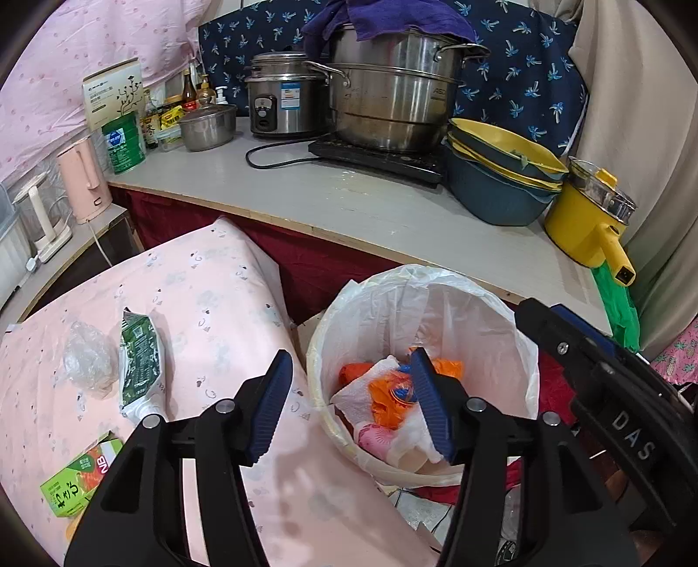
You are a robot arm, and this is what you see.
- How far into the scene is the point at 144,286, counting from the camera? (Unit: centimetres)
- 30.7cm
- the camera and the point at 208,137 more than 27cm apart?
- yes
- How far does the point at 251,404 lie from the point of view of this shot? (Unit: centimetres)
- 7.6cm
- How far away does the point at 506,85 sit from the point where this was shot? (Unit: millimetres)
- 494mm
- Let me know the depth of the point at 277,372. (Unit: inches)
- 3.8in
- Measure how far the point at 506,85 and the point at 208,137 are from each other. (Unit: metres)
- 0.853m
